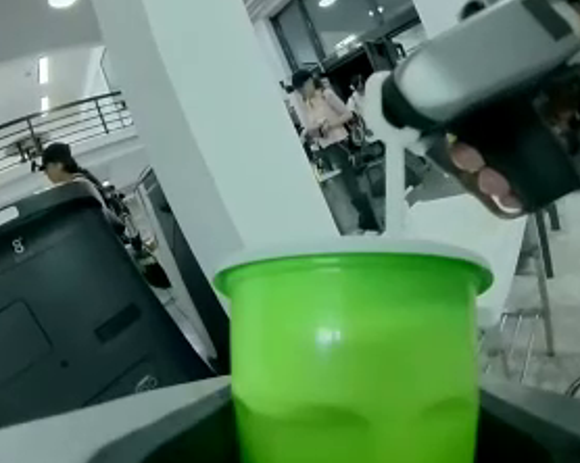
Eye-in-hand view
**Question:** Let me know the depth of the surface at [215, 413].
**Answer:** ~0.07 meters

**Question:** Check if the surface at [364, 11] is closer to camera than the surface at [313, 46].
**Answer:** yes

**Question:** Give me the depth of the surface at [86, 74].
**Answer:** ~4.39 meters

